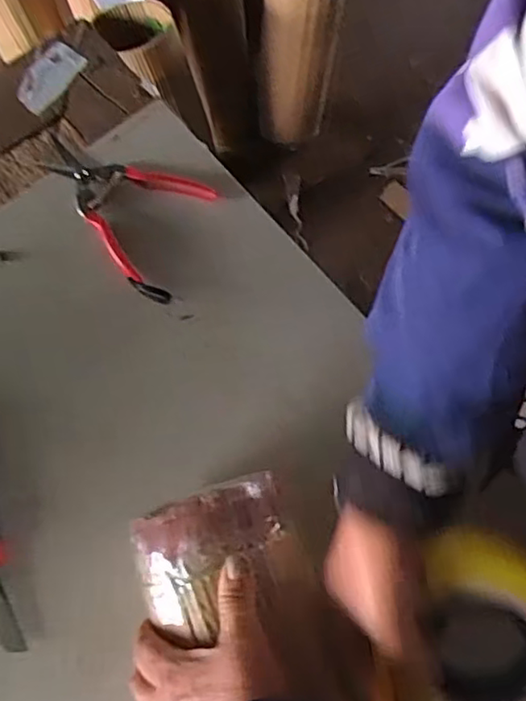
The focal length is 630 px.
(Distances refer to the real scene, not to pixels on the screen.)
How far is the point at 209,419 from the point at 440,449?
0.252m

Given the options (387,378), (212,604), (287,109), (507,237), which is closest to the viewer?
(507,237)

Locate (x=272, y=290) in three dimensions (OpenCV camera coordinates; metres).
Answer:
(0.009, -0.056, 0.585)

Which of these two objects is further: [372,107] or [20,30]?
[372,107]

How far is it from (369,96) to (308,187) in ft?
0.984

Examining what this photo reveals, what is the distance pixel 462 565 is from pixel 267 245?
1.063ft

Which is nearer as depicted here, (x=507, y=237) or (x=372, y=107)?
(x=507, y=237)

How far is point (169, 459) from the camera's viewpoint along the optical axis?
21.97 inches

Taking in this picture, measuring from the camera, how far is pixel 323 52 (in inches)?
43.09

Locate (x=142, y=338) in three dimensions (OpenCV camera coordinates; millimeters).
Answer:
(-110, -11, 574)

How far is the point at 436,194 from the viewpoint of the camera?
0.317m

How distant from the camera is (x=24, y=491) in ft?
1.762

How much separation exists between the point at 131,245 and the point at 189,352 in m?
0.116

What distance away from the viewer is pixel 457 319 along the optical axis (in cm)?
33.5

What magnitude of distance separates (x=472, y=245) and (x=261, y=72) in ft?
3.456

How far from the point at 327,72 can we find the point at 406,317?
0.946 meters

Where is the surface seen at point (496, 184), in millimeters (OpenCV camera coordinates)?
(113, -81, 304)

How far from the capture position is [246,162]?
1269 mm

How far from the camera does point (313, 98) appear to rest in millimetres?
1206

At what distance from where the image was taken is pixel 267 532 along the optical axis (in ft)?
1.446

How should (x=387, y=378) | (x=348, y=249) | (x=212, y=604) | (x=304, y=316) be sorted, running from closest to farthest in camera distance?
(x=387, y=378), (x=212, y=604), (x=304, y=316), (x=348, y=249)

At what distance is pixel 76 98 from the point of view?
2.081 feet

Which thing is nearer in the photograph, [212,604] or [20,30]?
[212,604]
